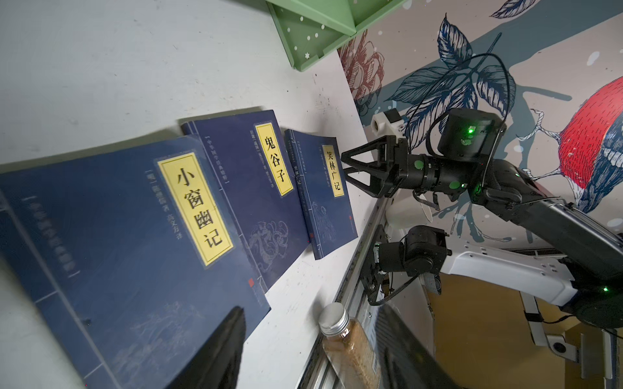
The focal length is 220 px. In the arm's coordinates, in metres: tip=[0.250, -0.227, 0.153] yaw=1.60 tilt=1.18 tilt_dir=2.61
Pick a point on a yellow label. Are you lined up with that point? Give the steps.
Yellow label: pixel (180, 169)
Going straight down, the gripper lands at: (170, 310)
Error right in the image ≈ -0.021 m (as if seen from straight overhead; perspective puts the point's pixel right of the landing spot)
Error up in the image ≈ 0.102 m
Image right, in the arm's axes = (cos(yaw), sin(yaw)) = (cos(1.60), sin(1.60)) = (-0.029, 1.000)
Image up, in the arm's axes = (-sin(yaw), cos(yaw)) = (-1.000, -0.029)
Move = error right × image right + error up × image up = -0.021 × (-0.029, 1.000) + 0.102 × (-1.000, -0.029) = (-0.101, -0.024) m
New position = tip + move = (0.250, -0.227) + (-0.101, -0.024) = (0.149, -0.251) m
Distance to move = √((-0.101)² + (-0.024)²) = 0.104 m
Lined up (within 0.02 m)? 0.104 ≥ 0.02, so no
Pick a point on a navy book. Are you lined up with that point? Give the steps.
Navy book: pixel (124, 252)
Going straight down, the gripper lands at: (170, 310)
Error right in the image ≈ -0.039 m
Error up in the image ≈ 0.034 m
Image right, in the arm's axes = (cos(yaw), sin(yaw)) = (cos(1.60), sin(1.60)) = (-0.029, 1.000)
Image up, in the arm's axes = (-sin(yaw), cos(yaw)) = (-1.000, -0.029)
Move = error right × image right + error up × image up = -0.039 × (-0.029, 1.000) + 0.034 × (-1.000, -0.029) = (-0.033, -0.040) m
New position = tip + move = (0.250, -0.227) + (-0.033, -0.040) = (0.217, -0.267) m
Distance to move = √((-0.033)² + (-0.040)²) = 0.052 m
Lined up (within 0.02 m)? 0.052 ≥ 0.02, so no
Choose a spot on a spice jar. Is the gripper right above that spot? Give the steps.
Spice jar: pixel (351, 355)
Going straight down, the gripper lands at: (170, 310)
Error right in the image ≈ 0.223 m
Error up in the image ≈ -0.058 m
Image right, in the arm's axes = (cos(yaw), sin(yaw)) = (cos(1.60), sin(1.60)) = (-0.029, 1.000)
Image up, in the arm's axes = (-sin(yaw), cos(yaw)) = (-1.000, -0.029)
Move = error right × image right + error up × image up = 0.223 × (-0.029, 1.000) + (-0.058) × (-1.000, -0.029) = (0.052, 0.225) m
New position = tip + move = (0.250, -0.227) + (0.052, 0.225) = (0.302, -0.002) m
Distance to move = √(0.052² + 0.225²) = 0.231 m
Lined up (within 0.02 m)? 0.231 ≥ 0.02, so no
